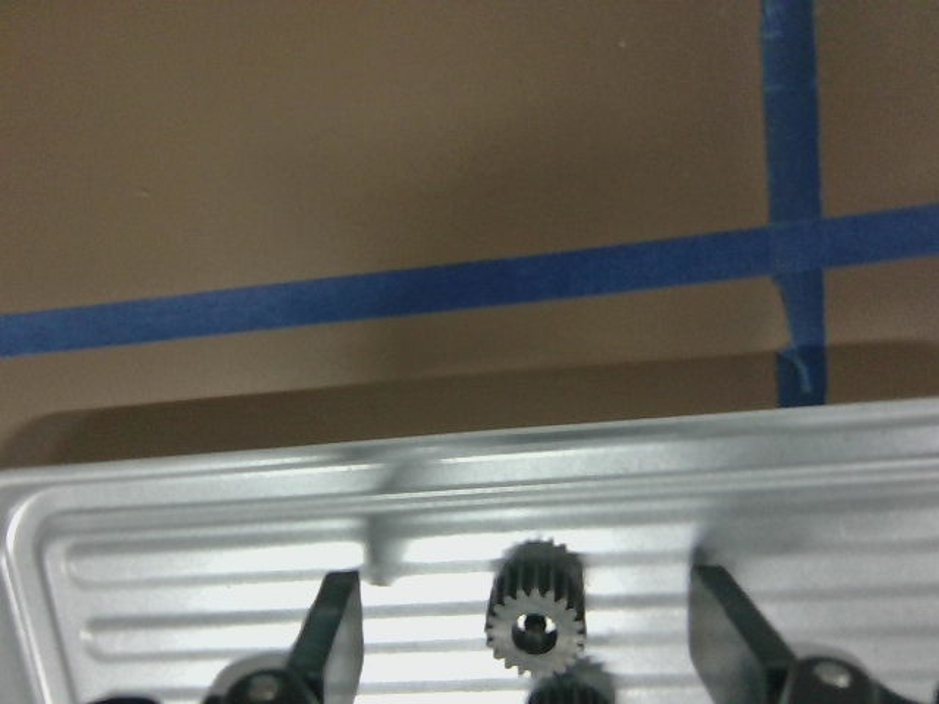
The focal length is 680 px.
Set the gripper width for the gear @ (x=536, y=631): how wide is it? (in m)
0.020
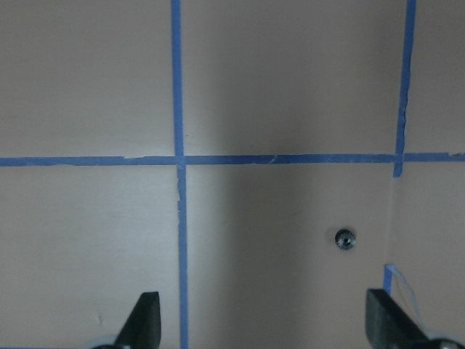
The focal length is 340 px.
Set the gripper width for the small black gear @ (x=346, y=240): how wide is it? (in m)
0.022
